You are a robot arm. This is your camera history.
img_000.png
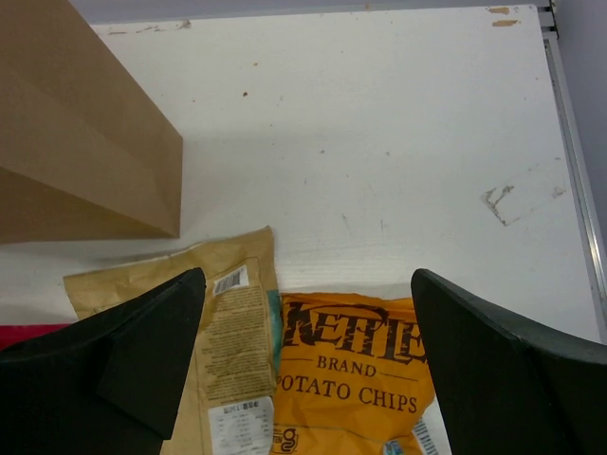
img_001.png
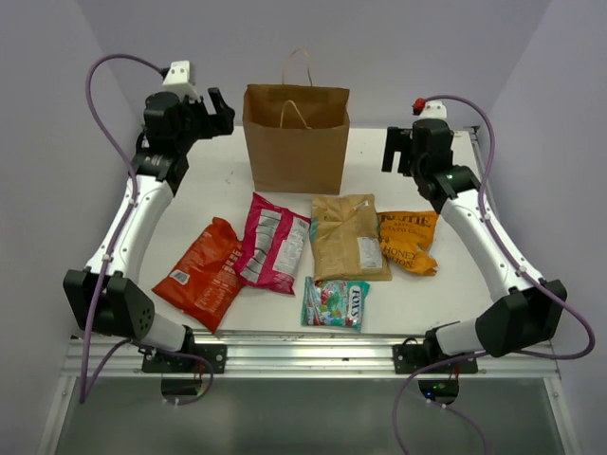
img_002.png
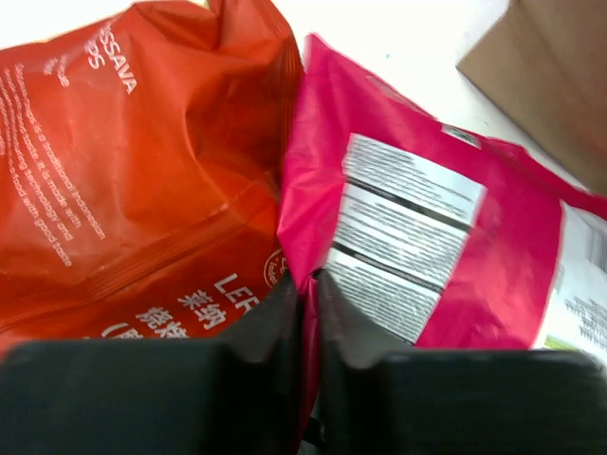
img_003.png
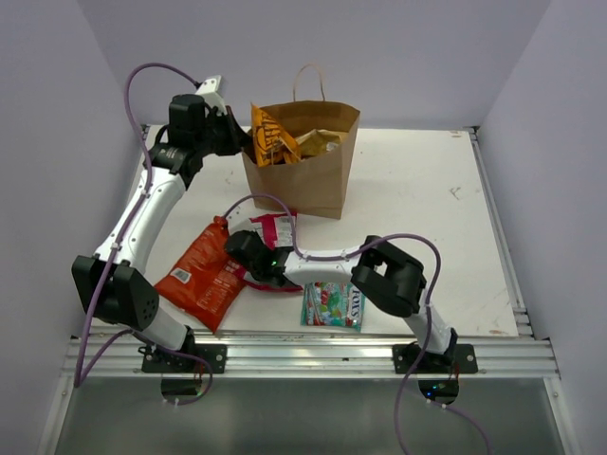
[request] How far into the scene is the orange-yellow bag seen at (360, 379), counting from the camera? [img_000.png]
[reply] 0.322 m
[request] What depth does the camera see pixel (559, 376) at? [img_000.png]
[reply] 0.062 m
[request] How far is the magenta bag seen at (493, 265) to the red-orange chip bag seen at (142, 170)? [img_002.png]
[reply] 0.127 m
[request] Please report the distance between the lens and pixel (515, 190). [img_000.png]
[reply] 0.421 m
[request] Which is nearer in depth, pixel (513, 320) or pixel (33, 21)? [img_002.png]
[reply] pixel (513, 320)
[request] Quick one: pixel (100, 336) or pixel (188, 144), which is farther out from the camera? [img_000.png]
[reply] pixel (188, 144)
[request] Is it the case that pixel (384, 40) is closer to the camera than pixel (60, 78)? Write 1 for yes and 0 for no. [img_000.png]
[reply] 0
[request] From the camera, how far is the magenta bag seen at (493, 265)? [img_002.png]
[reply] 0.137 m
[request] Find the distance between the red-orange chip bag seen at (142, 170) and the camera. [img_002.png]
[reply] 0.120 m
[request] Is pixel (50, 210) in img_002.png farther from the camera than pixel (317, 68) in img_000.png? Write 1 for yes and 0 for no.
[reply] 0
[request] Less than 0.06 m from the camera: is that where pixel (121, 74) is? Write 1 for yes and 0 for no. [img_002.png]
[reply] 0
